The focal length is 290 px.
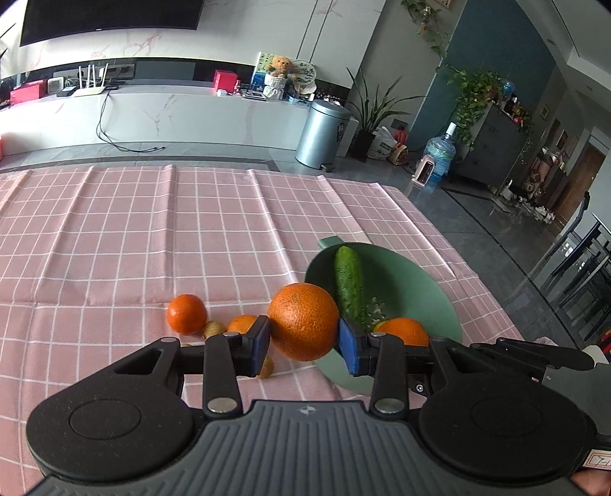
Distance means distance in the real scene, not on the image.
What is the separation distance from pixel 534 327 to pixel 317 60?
87.28 inches

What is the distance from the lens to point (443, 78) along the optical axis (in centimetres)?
199.3

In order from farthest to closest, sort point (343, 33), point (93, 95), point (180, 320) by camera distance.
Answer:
point (343, 33) > point (93, 95) > point (180, 320)

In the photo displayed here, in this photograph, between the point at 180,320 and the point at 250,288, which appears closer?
the point at 180,320

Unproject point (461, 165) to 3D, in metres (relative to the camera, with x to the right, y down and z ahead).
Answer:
(1.550, -0.903, 2.448)

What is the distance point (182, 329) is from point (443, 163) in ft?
8.270

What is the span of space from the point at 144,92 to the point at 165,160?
0.450 m

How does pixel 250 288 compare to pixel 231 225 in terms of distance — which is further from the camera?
pixel 231 225

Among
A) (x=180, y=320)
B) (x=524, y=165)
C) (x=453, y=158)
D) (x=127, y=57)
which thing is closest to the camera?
(x=180, y=320)

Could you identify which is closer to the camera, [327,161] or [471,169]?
[327,161]

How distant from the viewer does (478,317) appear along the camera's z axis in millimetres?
451

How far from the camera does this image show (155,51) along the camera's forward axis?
1204mm

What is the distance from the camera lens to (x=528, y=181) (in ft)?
11.765

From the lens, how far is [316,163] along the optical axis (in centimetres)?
168.9

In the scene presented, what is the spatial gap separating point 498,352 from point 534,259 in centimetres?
274.8

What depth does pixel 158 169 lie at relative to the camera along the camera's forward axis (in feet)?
1.612

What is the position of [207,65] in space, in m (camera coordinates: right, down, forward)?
(-0.637, -1.219, 1.446)

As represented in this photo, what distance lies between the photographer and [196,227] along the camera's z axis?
0.407 metres

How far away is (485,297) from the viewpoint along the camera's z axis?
507 mm

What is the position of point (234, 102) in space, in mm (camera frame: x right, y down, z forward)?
(-420, -889, 1456)

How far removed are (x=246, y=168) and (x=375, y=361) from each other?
149.6cm

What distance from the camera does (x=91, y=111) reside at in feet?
3.576

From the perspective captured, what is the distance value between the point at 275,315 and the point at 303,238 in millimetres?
322
